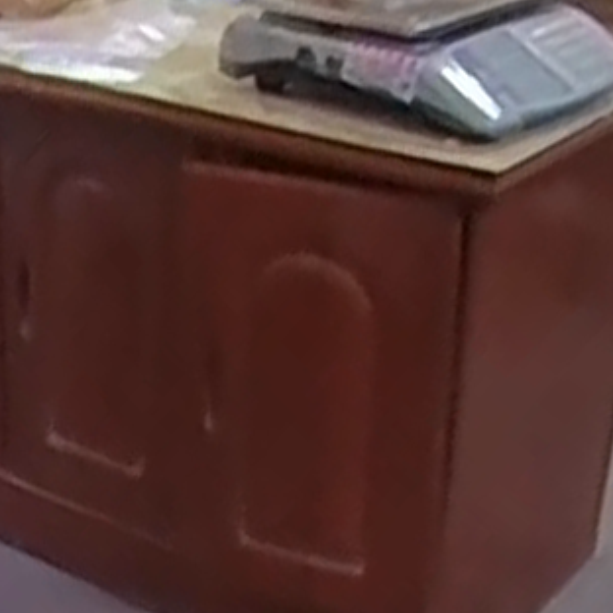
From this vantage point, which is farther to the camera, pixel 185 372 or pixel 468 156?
pixel 185 372

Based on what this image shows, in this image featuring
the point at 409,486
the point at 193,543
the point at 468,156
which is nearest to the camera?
the point at 468,156

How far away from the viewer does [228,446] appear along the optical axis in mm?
1829

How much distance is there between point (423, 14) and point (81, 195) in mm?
488

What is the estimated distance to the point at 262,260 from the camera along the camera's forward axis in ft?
5.644

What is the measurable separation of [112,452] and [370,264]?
507mm

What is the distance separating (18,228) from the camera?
1.976 metres

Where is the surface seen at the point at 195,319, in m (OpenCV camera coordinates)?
(-0.132, 0.015, 1.811)

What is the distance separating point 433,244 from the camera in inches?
64.33

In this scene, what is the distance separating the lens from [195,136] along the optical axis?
1.701 meters

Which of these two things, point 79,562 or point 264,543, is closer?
point 264,543

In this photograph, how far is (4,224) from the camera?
199.4cm

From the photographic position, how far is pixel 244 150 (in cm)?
167.2

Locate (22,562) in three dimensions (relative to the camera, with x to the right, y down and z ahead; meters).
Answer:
(-0.379, 0.343, 2.012)

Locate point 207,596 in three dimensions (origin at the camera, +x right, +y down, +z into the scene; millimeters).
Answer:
(-131, 383, 2004)

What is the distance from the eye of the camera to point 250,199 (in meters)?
1.689

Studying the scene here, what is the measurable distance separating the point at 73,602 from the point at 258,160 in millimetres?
664

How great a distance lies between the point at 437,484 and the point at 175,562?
39.7cm

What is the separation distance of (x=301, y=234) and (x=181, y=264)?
17.9 cm

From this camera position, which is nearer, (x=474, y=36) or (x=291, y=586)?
(x=474, y=36)

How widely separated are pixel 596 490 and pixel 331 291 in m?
0.910

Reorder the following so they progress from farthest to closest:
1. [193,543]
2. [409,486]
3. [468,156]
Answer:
[193,543]
[409,486]
[468,156]

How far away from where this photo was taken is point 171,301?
182.5 cm
